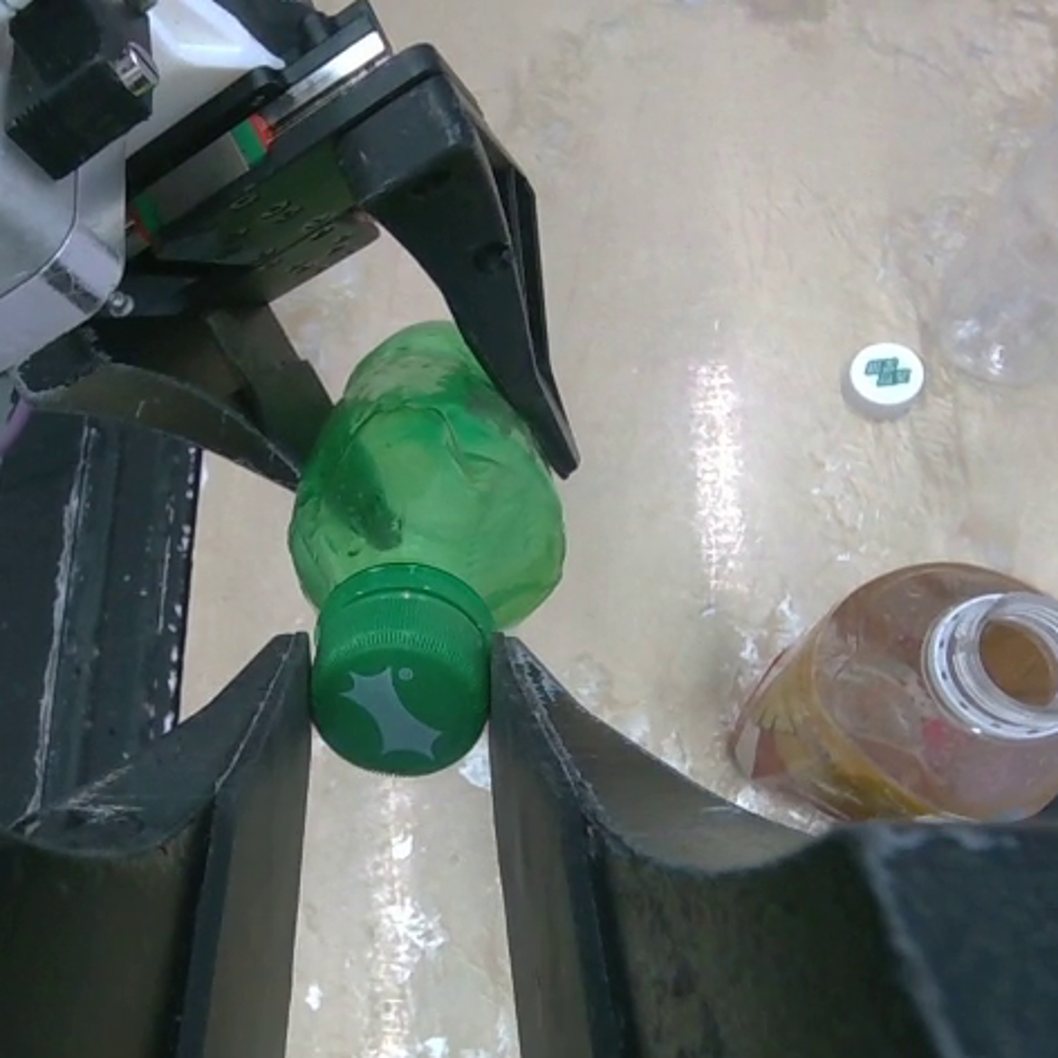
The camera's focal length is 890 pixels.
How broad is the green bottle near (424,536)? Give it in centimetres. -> Close to 5.7 cm.
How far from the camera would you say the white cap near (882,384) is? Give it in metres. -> Approximately 0.367 m.
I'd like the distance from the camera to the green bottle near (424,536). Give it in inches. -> Close to 6.6 in.
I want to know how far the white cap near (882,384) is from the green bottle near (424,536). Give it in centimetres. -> ~28.7 cm
